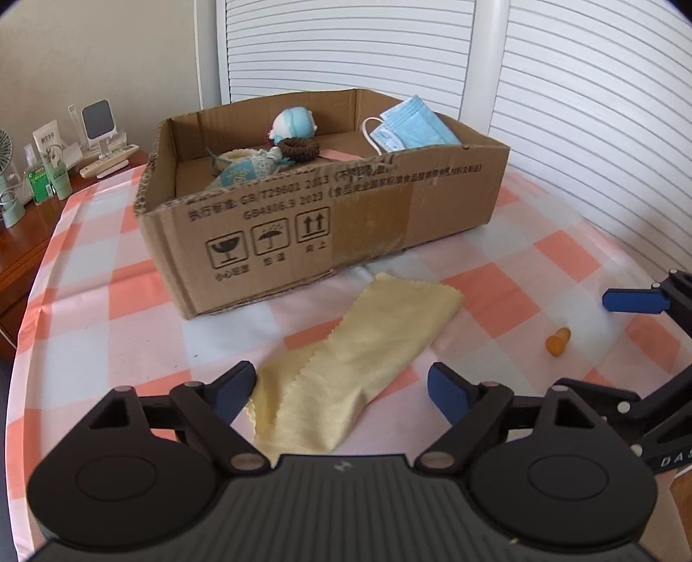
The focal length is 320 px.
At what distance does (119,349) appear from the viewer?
0.16 m

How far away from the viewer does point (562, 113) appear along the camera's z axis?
316mm

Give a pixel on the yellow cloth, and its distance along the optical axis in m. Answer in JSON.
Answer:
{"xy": [358, 346], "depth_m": 0.169}

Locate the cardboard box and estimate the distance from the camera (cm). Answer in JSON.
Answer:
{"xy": [346, 225], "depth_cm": 18.6}

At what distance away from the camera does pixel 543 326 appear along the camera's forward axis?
0.18 m

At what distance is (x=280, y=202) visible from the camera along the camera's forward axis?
0.15 meters

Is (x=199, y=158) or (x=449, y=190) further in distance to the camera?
(x=199, y=158)

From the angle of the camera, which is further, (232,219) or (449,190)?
(449,190)

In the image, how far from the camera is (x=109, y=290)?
0.639 feet

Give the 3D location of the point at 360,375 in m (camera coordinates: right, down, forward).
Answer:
(0.009, 0.042, 0.155)

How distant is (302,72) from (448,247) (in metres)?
0.61

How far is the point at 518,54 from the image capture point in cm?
30.7

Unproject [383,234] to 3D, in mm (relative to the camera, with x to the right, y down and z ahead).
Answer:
(27, -36, 205)

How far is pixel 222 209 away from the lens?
0.466 ft

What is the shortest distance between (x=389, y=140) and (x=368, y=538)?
235 mm

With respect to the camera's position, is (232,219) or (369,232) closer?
(232,219)

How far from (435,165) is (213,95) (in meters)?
0.93

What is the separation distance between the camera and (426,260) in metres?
0.23

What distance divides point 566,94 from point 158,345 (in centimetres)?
52.7
